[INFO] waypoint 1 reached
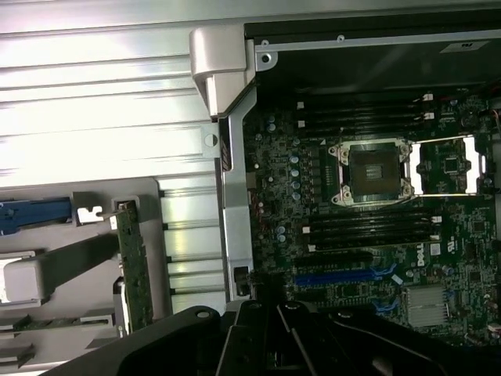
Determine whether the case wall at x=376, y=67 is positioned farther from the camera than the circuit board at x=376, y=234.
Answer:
nope
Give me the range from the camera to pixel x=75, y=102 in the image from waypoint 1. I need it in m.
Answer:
0.364
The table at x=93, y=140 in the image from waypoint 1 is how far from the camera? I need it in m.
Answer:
0.365
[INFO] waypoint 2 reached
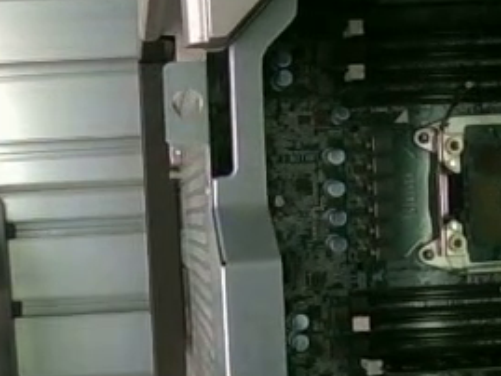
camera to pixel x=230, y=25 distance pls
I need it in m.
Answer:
0.207
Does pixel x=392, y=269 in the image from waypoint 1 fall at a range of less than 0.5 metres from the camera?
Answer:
yep
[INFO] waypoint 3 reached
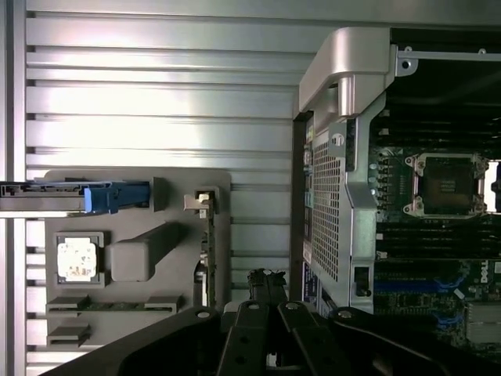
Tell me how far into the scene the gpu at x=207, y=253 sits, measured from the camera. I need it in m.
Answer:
0.287
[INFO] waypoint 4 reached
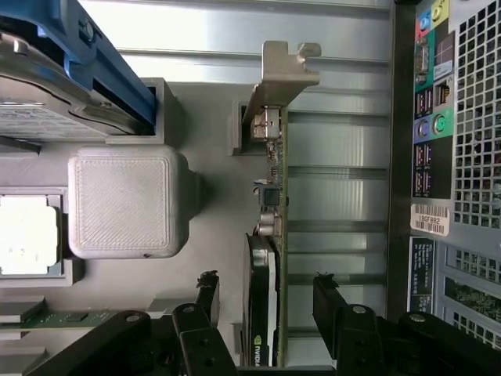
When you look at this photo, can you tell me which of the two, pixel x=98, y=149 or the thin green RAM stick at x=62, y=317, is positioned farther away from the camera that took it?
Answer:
thin green RAM stick at x=62, y=317
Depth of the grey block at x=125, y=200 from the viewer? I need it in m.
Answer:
0.076
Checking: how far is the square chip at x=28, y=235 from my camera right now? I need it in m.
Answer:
0.196
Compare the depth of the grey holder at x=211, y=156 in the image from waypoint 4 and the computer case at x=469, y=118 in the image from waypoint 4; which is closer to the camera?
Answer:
computer case
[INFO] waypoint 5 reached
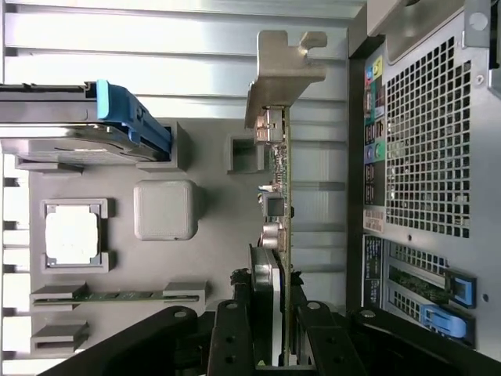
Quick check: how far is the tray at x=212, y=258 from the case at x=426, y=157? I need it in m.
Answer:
0.194
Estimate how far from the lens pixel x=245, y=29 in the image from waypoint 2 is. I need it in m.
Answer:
0.219
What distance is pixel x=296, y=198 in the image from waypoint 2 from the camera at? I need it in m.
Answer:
0.358
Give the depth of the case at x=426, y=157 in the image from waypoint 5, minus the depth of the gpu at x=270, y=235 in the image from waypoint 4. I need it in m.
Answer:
0.042
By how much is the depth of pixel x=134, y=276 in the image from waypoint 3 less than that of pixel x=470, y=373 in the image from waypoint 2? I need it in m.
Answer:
0.141
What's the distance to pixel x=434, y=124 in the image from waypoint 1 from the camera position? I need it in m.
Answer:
0.352
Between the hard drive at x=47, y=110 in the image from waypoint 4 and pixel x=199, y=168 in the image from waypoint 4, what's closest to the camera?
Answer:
hard drive at x=47, y=110 in the image from waypoint 4
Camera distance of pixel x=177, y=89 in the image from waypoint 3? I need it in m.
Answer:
0.365
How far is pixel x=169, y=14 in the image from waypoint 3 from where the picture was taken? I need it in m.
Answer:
0.362
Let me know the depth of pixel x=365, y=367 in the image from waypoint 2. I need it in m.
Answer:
0.345
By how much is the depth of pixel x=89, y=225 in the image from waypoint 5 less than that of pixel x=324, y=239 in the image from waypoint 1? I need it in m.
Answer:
0.081
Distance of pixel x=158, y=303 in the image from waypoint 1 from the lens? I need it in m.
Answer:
0.367
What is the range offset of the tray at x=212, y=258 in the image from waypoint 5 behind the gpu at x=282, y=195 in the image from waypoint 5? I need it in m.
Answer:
0.146
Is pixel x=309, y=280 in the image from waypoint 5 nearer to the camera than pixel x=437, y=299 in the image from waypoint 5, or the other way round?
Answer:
pixel x=437, y=299 in the image from waypoint 5
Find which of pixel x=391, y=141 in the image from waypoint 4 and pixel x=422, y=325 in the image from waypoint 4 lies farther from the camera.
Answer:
pixel x=391, y=141 in the image from waypoint 4
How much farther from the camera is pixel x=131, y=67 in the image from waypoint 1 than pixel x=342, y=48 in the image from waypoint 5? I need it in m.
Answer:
0.068
